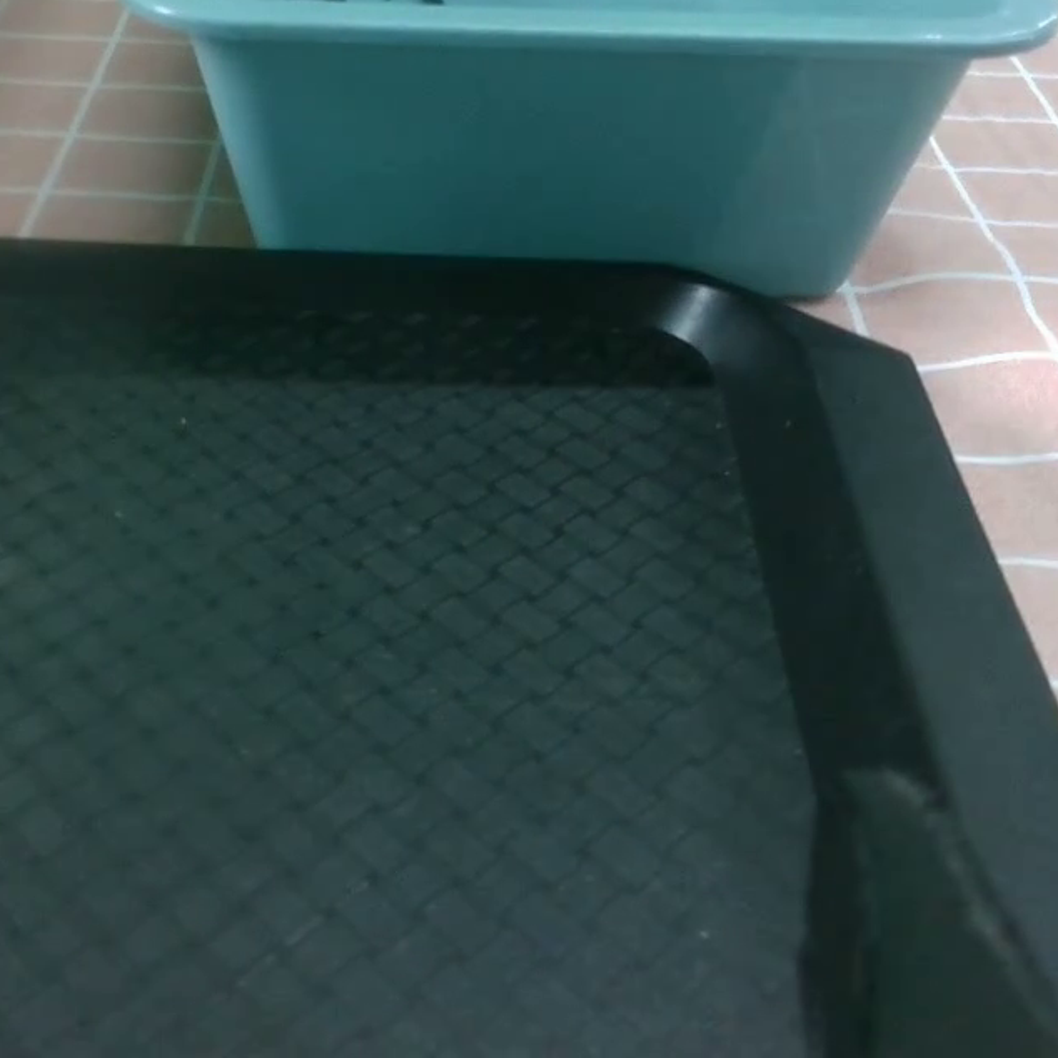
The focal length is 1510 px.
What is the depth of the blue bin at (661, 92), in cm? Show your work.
Real span ≈ 18.3 cm
Opposite edges: (204, 76), (960, 76)
Span in pixels = 960 - 204 = 756 px
Distance = focal length × real span / span in pixels = 1510 × 18.3 / 756 = 36.6 cm
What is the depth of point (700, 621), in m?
0.317
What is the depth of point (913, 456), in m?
0.330
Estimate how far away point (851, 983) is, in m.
0.087
